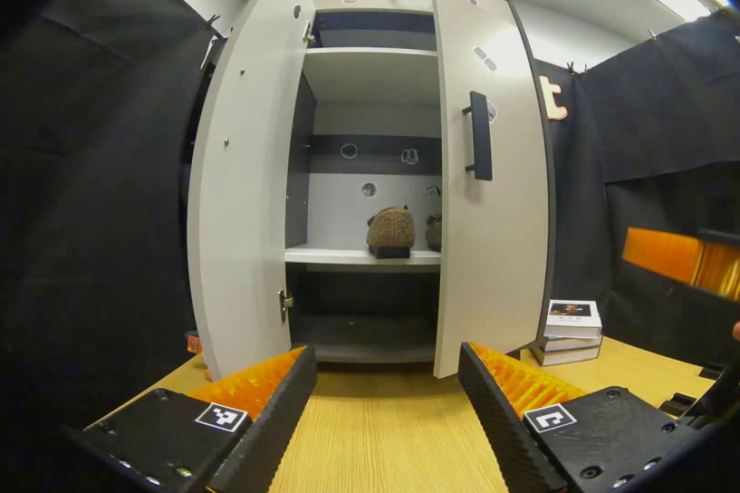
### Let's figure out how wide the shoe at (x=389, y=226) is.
72 millimeters

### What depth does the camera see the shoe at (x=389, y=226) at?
445 millimeters

